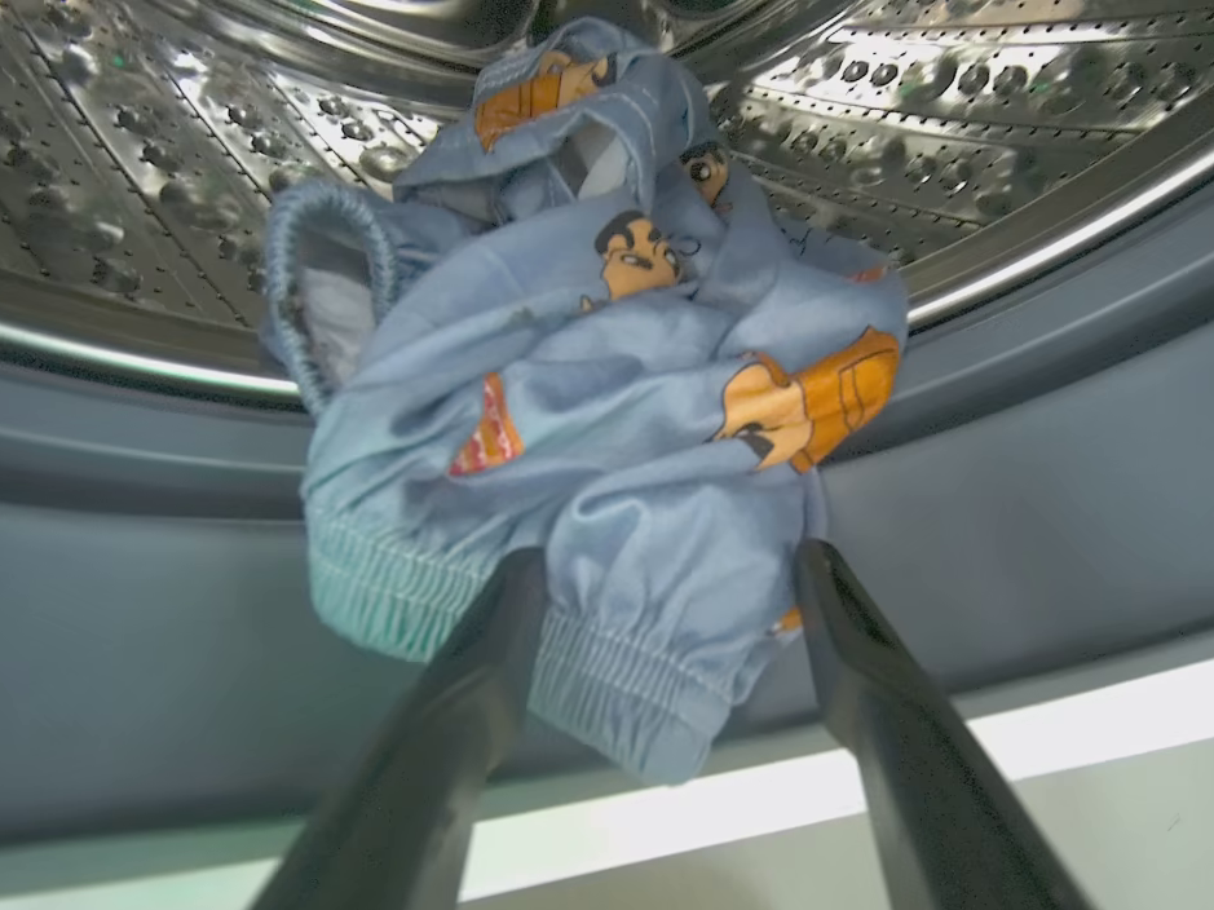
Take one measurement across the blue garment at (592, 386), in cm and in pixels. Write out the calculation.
Real size ≈ 12.4 cm
Endpoints: (269, 233), (821, 494)
Size in pixels = √((821 − 269)² + (494 − 233)²) = 611 px
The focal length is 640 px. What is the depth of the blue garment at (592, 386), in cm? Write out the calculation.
Distance = focal length × real size ÷ size in pixels = 640 × 12.4 ÷ 611 = 13.0 cm
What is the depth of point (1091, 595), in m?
0.107
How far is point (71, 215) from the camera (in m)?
0.224
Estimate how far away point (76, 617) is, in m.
0.096
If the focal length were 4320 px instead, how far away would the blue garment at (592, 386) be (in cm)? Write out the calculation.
Distance = focal length × real size ÷ size in pixels = 4320 × 12.4 ÷ 611 = 87.7 cm
